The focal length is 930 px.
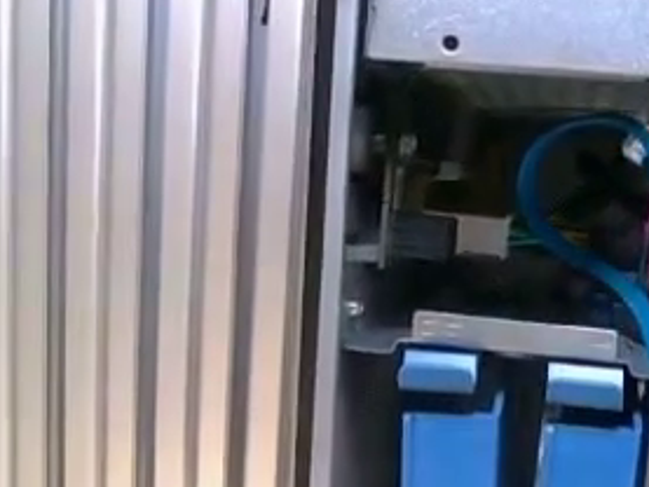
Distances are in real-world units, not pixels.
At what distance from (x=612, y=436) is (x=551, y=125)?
9.5 centimetres

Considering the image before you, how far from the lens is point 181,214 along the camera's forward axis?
0.380 meters

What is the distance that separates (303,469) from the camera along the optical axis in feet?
0.640

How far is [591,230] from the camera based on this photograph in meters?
0.255

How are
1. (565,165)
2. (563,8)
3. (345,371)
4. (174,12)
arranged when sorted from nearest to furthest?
(563,8)
(345,371)
(565,165)
(174,12)

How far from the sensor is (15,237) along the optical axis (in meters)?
0.400

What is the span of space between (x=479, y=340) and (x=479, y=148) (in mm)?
85

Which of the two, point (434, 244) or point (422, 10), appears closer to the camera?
point (422, 10)

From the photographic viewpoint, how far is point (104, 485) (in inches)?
15.58

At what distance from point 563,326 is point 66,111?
256 millimetres

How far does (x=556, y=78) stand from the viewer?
0.184 metres

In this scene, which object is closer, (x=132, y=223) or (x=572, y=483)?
(x=572, y=483)

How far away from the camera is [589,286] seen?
242 mm

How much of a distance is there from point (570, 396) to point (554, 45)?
0.070m

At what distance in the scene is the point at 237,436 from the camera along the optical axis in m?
0.379

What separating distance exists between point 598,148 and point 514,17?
0.081m

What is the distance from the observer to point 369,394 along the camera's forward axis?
223 millimetres

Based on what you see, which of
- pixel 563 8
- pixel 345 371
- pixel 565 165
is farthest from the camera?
pixel 565 165

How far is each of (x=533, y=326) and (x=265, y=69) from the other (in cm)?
20.6

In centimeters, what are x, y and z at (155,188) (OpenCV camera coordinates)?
(-6.4, -2.0, 38.3)

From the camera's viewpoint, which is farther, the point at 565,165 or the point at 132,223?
the point at 132,223

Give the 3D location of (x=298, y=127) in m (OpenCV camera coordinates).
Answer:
(-0.009, -0.043, 0.368)

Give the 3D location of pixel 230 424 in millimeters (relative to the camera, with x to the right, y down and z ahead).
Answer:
(-37, 74, 379)
